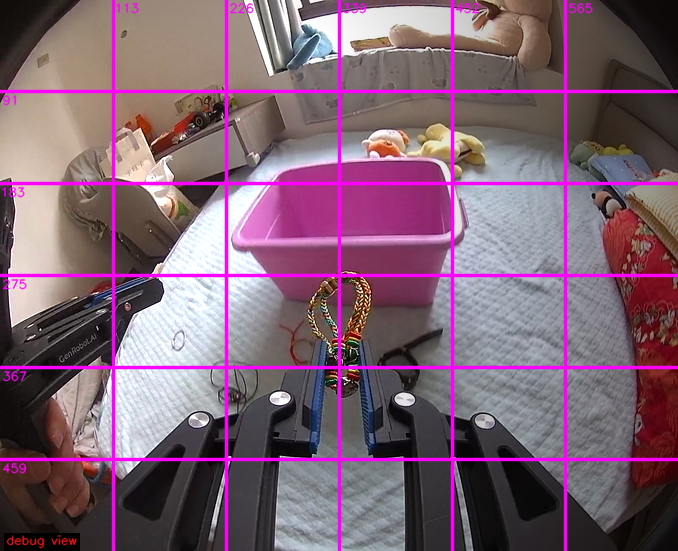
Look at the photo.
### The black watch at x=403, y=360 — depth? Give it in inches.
15.9 in

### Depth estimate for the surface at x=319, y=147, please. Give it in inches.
40.2 in

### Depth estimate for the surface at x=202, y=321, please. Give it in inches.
21.6 in

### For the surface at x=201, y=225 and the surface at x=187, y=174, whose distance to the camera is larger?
The surface at x=187, y=174

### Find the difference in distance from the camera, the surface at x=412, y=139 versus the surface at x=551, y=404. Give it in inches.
25.1 in

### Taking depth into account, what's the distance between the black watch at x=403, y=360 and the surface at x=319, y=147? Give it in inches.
38.6 in

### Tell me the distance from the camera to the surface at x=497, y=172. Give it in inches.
27.5 in

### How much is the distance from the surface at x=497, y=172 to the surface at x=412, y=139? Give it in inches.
15.7 in

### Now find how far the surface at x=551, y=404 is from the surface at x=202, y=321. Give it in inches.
28.5 in

